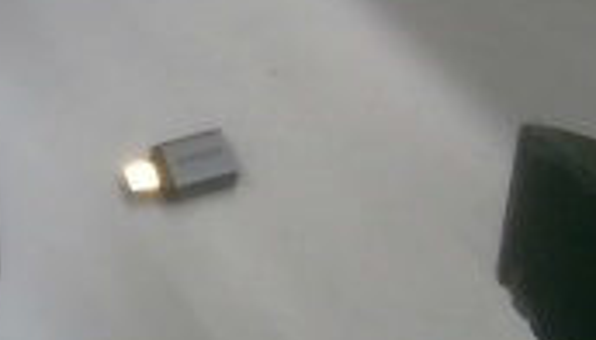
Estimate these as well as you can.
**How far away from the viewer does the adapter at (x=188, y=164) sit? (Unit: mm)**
Looks like 186 millimetres.

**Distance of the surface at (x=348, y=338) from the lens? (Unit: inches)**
The camera is 6.9 inches from the surface at (x=348, y=338).

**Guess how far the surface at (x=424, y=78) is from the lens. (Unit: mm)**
Its depth is about 218 millimetres.

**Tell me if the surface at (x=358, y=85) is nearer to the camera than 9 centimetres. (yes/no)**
no

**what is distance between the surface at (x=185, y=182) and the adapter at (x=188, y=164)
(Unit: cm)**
Just about 0.5 centimetres.

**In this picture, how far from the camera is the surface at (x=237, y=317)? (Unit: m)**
Roughly 0.174 metres.

